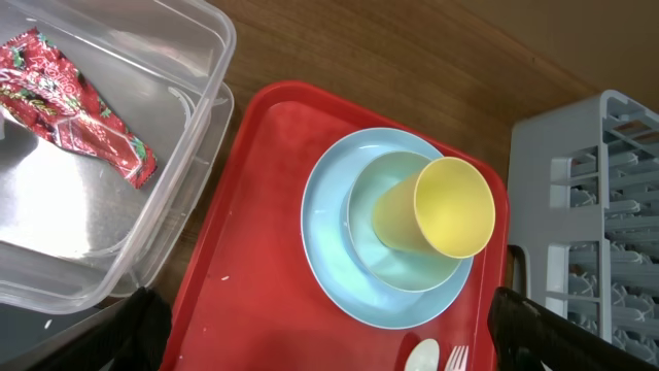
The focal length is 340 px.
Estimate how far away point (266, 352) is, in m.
0.267
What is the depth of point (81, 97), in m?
0.245
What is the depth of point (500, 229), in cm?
36.2
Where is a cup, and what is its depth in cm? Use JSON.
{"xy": [434, 212], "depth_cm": 26.1}
